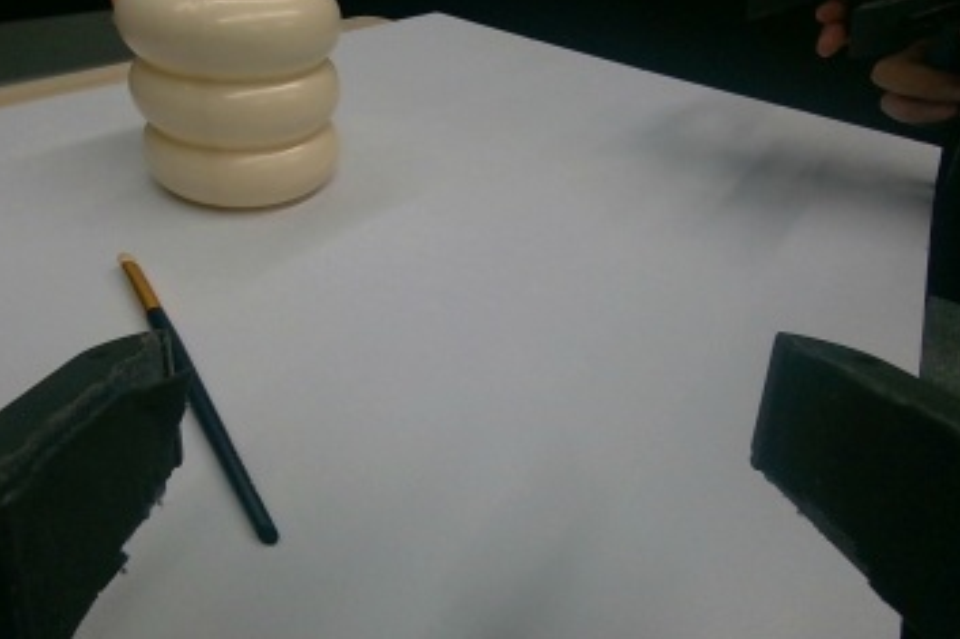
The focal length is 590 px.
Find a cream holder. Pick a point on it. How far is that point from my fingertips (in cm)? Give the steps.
Where the fingertips would meet: pixel (464, 352), depth ≈ 11.4 cm
Cream holder: pixel (232, 74), depth ≈ 25.8 cm
Ahead = object depth - fingertip depth = 25.8 - 11.4 = 14.4 cm
Right of the fingertips ≈ -8.9 cm
Down from the fingertips ≈ -11.2 cm
Distance = √(ahead² + right² + down²) = √(14.4² + (-8.9)² + (-11.2)²) = 20.3 cm
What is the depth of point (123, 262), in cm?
25.3
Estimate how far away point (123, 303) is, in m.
0.245
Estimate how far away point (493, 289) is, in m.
0.277
